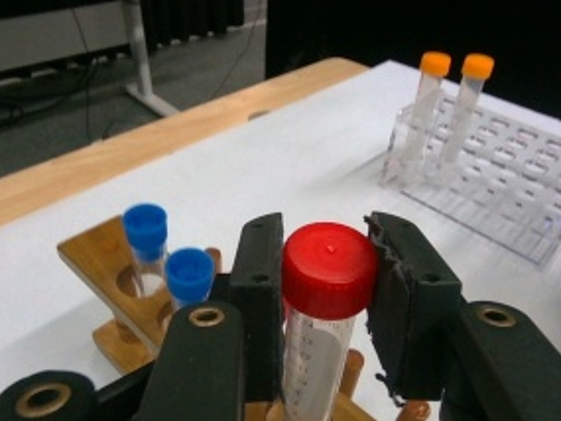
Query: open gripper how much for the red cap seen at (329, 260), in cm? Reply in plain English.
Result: In reality, the red cap seen at (329, 260) is 1.9 centimetres wide.
